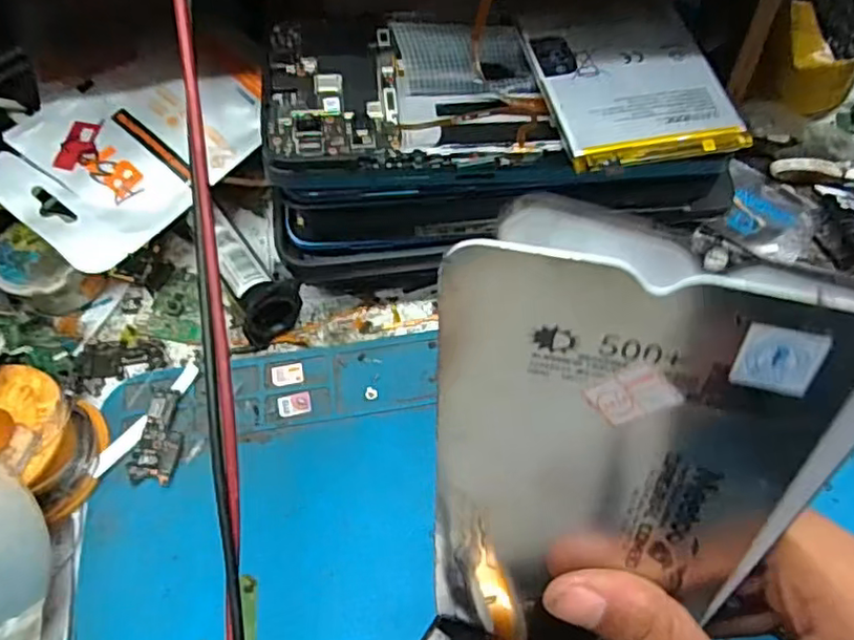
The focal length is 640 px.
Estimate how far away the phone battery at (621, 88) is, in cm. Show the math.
Edges: (521, 23), (750, 144)
Actual span ≈ 9.0 cm
Apparent span = sqrt((750 - 521)^2 + (144 - 23)^2) = 259 px
Depth = focal length * actual span / apparent span = 640 * 9.0 / 259 = 22.2 cm
